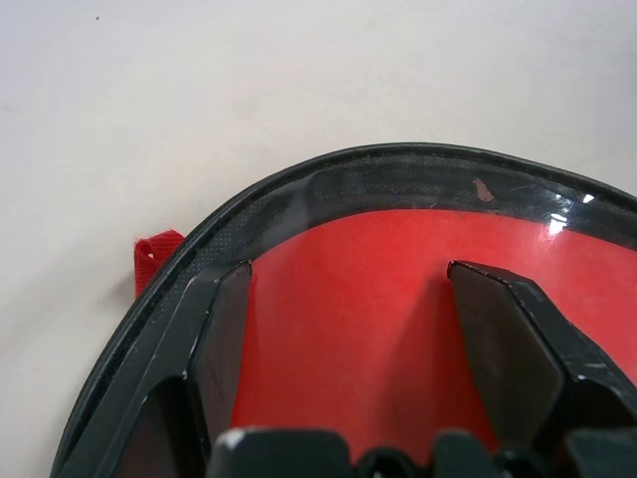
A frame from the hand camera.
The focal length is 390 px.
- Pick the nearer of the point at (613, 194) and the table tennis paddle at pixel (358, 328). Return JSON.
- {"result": "table tennis paddle at pixel (358, 328)"}
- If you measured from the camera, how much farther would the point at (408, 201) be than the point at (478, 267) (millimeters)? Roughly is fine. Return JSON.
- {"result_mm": 32}
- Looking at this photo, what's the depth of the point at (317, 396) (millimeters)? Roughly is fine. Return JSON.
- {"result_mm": 91}
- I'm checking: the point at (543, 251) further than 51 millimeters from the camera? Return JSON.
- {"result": true}
